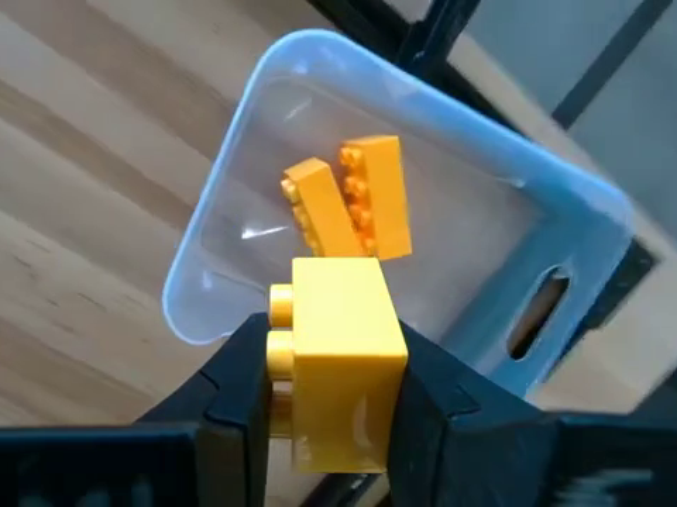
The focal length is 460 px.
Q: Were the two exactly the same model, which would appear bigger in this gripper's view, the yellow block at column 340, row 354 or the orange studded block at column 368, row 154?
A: the yellow block
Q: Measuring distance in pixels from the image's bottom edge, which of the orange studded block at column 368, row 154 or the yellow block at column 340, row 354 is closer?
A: the yellow block
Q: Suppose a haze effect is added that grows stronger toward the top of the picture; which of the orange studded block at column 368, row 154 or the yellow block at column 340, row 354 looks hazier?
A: the orange studded block
